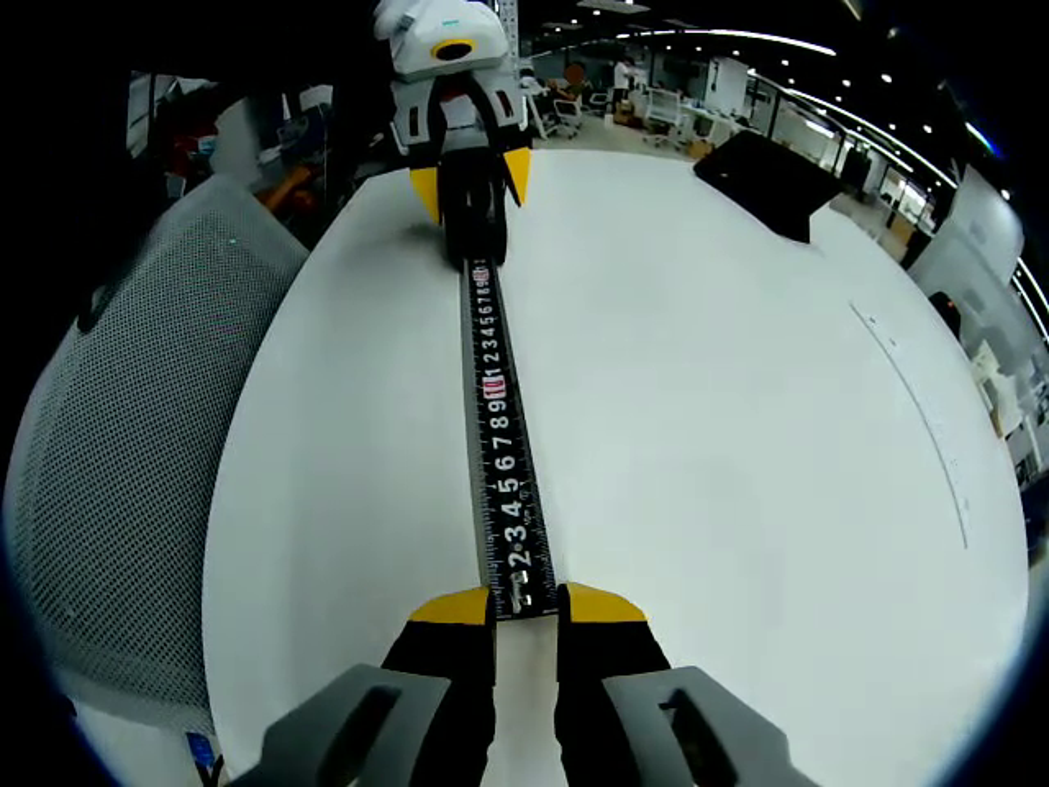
The image puts the tape measure at a depth of 11.8 centimetres.
The tape measure is approximately 2.4 centimetres in width.
